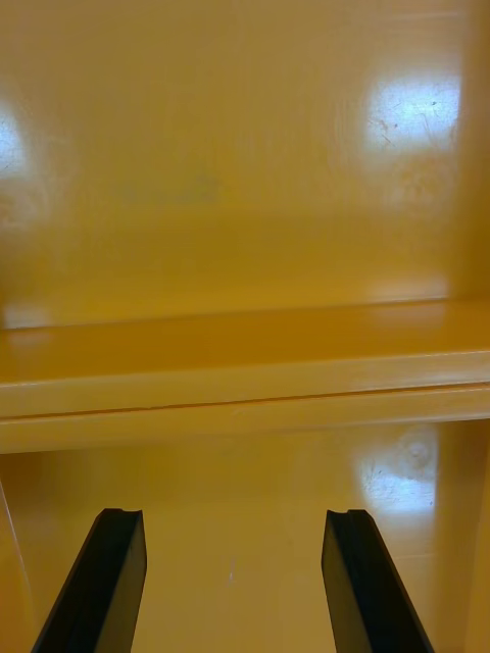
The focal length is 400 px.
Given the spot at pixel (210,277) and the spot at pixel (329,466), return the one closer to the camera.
the spot at pixel (210,277)

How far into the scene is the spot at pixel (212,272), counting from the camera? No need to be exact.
about 0.21 m

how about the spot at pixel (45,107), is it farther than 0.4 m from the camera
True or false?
false

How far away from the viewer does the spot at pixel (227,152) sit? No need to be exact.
about 0.20 m

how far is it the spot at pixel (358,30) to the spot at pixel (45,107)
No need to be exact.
about 0.15 m

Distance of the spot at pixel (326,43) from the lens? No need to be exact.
about 0.18 m

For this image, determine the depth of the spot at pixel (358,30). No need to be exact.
about 0.18 m

